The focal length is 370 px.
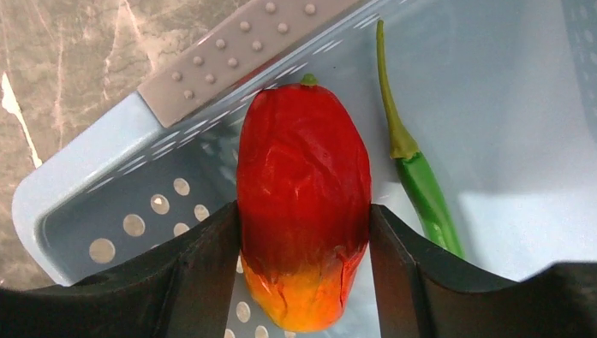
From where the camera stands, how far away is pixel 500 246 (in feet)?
0.540

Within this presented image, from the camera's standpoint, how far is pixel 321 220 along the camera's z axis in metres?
0.123

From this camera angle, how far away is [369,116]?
0.156 m

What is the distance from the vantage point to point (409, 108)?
0.494 ft

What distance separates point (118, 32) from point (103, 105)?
0.038 m

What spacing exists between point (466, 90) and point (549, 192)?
0.189 feet

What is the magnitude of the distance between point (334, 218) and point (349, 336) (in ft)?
0.373

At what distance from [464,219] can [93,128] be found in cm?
14.7

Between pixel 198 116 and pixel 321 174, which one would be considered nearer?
pixel 198 116

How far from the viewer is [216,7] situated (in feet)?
0.512

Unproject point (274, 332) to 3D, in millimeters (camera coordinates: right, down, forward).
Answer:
(-11, 77, 176)

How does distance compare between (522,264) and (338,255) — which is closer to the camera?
(338,255)

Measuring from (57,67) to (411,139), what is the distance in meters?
0.171

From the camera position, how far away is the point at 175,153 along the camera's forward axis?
0.544ft

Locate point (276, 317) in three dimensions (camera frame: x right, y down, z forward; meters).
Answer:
(-0.009, 0.058, 0.148)

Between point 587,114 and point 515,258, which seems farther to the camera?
point 515,258

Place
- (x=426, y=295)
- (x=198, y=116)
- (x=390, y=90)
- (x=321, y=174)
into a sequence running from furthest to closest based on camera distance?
(x=390, y=90), (x=321, y=174), (x=198, y=116), (x=426, y=295)

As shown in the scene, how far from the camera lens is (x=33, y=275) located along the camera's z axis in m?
0.253

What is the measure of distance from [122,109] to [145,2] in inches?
3.85

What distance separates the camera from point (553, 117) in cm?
13.9

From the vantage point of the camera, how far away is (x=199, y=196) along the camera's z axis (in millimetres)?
173

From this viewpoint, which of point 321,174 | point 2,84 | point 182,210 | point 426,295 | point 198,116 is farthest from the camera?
point 2,84

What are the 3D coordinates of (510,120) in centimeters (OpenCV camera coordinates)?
(8.5, -2.0, 14.3)
